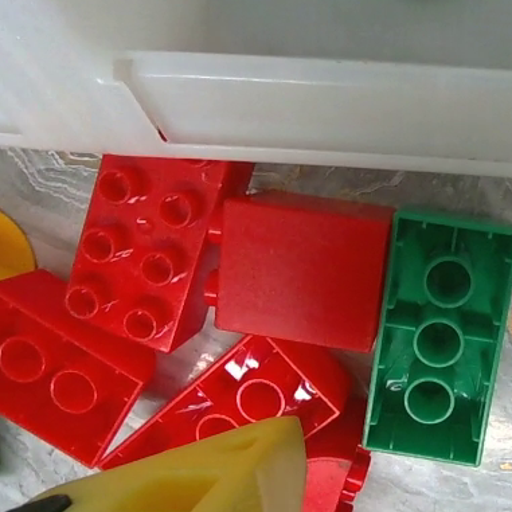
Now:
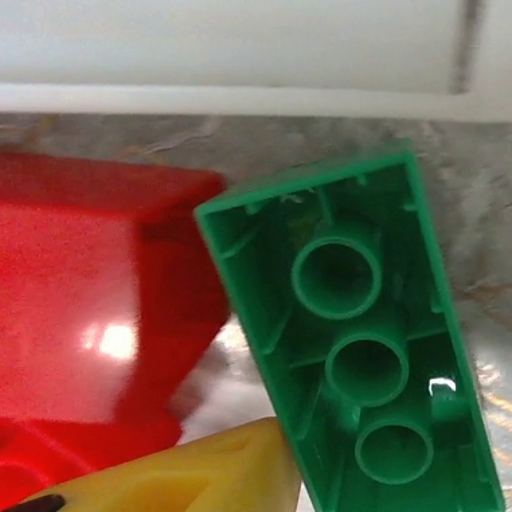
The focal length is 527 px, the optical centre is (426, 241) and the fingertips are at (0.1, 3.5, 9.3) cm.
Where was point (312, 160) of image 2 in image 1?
[457, 206]
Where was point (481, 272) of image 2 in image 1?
out of view
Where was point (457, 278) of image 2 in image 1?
out of view
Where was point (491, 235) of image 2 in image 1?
out of view
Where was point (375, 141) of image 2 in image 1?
[498, 196]
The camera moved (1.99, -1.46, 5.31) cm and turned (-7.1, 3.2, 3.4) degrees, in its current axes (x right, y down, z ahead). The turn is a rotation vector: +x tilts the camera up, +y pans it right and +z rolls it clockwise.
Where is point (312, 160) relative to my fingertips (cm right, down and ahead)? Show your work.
Same point in image 1: (457, 206)
Lens distortion: small
Corrected for the turn = (457, 206) rotated by (7.1, -3.2, -3.4) degrees = (424, 139)
Parallax in x = 424 − 312 = 112 px
Pixels from centre = 424 − 426 = -2 px
Depth = (focal length × move right − pixels from centre × move ahead) / parallax = (527 × 1.99 − (-2) × 5.31) / 112 = (1048.73 − (-10.62)) / 112 = 1059.35 / 112 = 9.5 cm
Right of the camera = (x − centre x) × depth / focal length = (312 − 426) × 9.5 / 527 = -2.1 cm
Down from the camera = (y − centre y) × depth / focal length = (160 − 241) × 9.5 / 527 = -1.5 cm
From the fingertips = (right, down, depth) − fingertips = (-2.1, -1.5, 9.5) − (0.1, 3.5, 9.3) = (-2.2, -5.0, 0.2) cm
Between the fingers? no
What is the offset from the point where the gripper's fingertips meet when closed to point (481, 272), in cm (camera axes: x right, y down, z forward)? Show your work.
Same point in image 1: out of view, so can't triangulate
Depth ≈ 10.1 cm
Right of the camera = (x − centre x) × depth / focal length = (481 − 426) × 10.1 / 527 = 1.1 cm
Down from the camera = (y − centre y) × depth / focal length = (272 − 241) × 10.1 / 527 = 0.6 cm
From the fingertips = (right, down, depth) − fingertips = (1.1, 0.6, 10.1) − (0.1, 3.5, 9.3) = (1.0, -2.9, 0.8) cm
Between the fingers? no
